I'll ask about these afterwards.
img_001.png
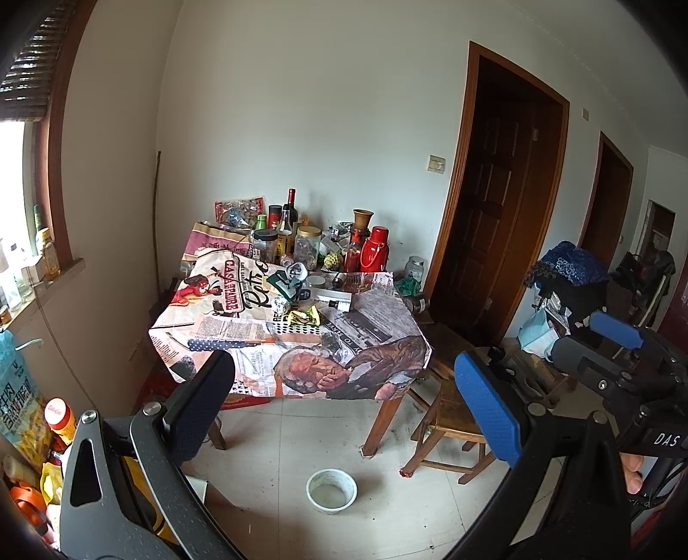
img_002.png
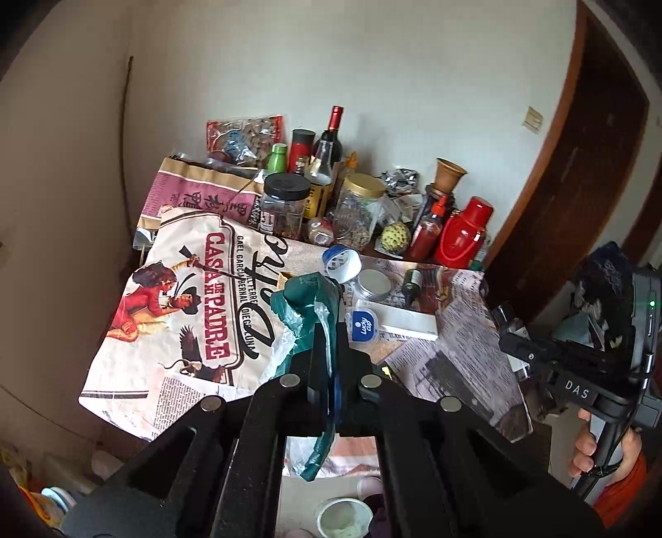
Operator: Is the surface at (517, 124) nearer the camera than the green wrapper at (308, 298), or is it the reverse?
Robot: The green wrapper at (308, 298)
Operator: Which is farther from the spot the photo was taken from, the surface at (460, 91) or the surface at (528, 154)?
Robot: The surface at (528, 154)
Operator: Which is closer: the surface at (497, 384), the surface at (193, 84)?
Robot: The surface at (497, 384)
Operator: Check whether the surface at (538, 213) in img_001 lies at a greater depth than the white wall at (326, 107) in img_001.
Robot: Yes
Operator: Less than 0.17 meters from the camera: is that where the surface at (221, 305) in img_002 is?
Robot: No
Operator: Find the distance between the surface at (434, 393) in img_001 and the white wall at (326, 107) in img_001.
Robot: ~1.58 meters
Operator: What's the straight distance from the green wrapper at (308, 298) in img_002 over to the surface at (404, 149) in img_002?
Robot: ~0.72 meters
